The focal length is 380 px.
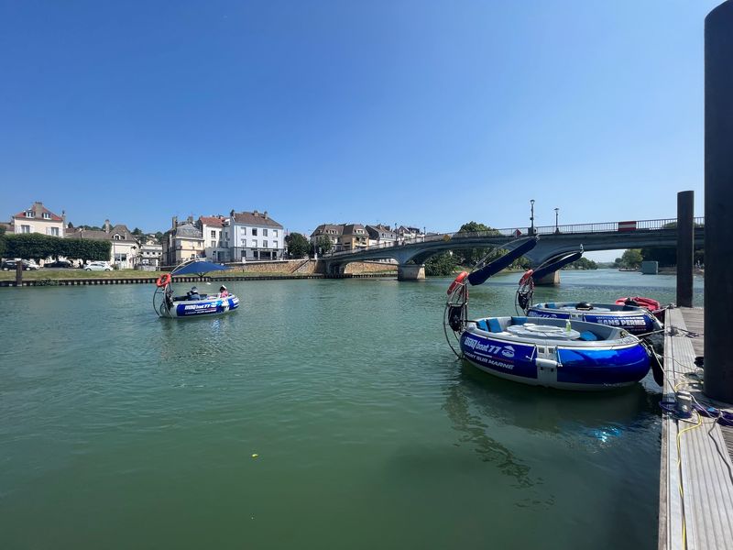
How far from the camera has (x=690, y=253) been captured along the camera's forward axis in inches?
785

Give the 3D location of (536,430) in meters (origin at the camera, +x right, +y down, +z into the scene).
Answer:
(3.88, 3.54, 8.69)

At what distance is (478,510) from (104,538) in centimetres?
549

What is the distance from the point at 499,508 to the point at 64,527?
21.6 feet

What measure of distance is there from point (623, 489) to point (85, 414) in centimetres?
1207

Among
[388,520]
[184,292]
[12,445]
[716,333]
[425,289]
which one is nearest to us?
[388,520]

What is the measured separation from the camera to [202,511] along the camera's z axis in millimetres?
5969

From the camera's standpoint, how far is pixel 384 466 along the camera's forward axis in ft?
23.6

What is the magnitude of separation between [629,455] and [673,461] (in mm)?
3116

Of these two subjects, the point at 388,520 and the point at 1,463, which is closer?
the point at 388,520

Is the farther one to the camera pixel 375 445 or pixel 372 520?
pixel 375 445

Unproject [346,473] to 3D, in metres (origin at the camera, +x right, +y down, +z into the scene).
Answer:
(-0.36, 3.62, 6.96)

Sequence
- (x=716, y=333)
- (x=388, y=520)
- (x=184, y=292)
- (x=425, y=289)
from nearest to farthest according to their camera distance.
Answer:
(x=388, y=520)
(x=716, y=333)
(x=184, y=292)
(x=425, y=289)

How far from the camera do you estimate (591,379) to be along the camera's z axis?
10.3 m

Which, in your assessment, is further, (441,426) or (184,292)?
(184,292)

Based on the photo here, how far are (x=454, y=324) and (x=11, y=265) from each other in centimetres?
8829

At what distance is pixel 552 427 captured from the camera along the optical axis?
881cm

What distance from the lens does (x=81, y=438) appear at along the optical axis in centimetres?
851

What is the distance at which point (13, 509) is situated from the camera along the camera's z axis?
607cm

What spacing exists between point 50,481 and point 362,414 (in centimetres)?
619

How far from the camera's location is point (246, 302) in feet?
126

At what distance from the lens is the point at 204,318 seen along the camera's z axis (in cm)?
2714

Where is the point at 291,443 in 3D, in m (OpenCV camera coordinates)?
(-1.59, 3.58, 8.11)
